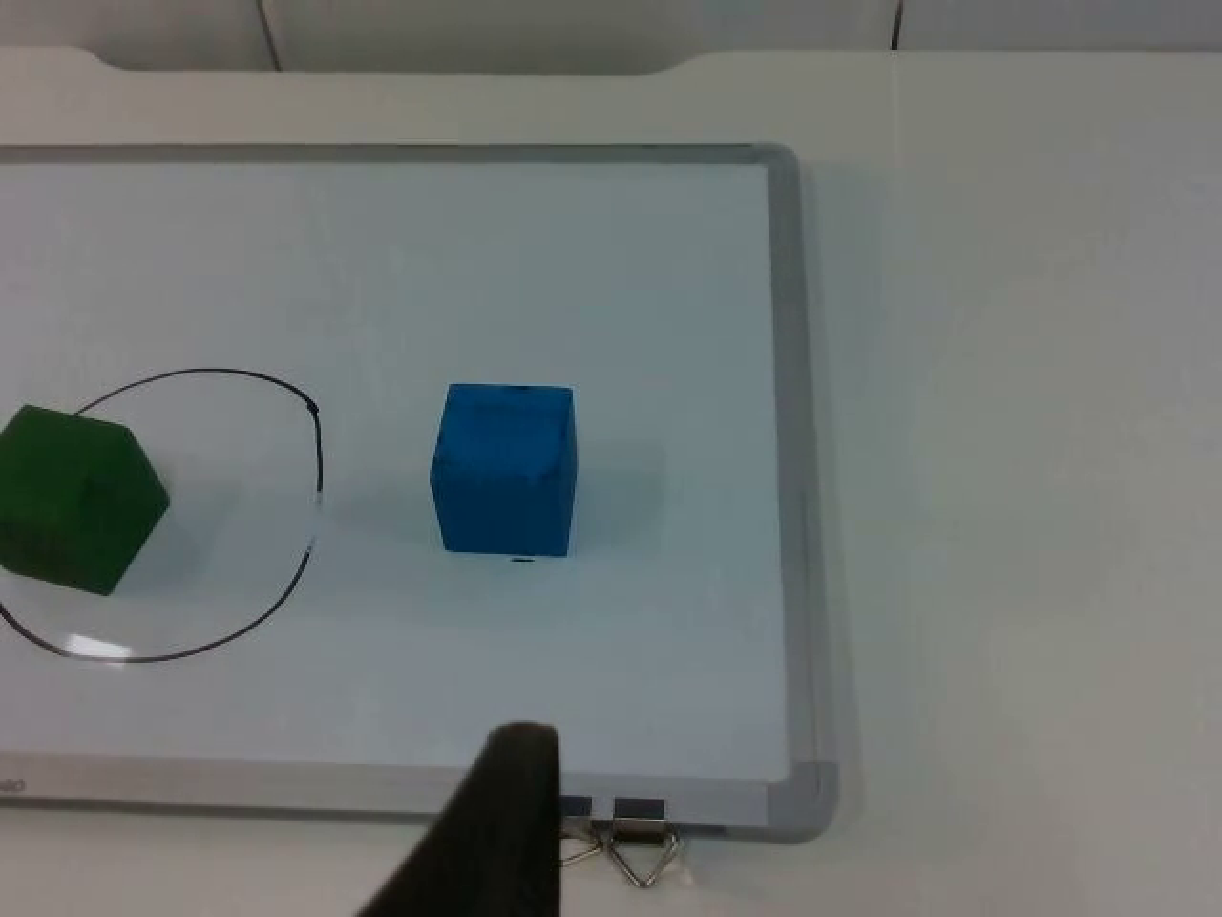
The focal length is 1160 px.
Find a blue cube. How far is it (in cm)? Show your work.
Pixel: (503, 478)
Endpoints: (501, 552), (506, 386)
Size in the image = sqrt((506 - 501)^2 + (552 - 386)^2) = 166 px
True size ≈ 6.8 cm
Depth = focal length * true size / size in the image = 1160 * 6.8 / 166 = 47.5 cm
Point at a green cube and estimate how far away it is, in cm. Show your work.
Pixel: (83, 495)
Endpoints: (59, 583), (95, 421)
Size in the image = sqrt((95 - 59)^2 + (583 - 421)^2) = 166 px
True size ≈ 6.6 cm
Depth = focal length * true size / size in the image = 1160 * 6.6 / 166 = 46.1 cm
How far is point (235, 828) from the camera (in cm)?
41.5
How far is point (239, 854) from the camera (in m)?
0.409
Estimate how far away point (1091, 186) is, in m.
0.626
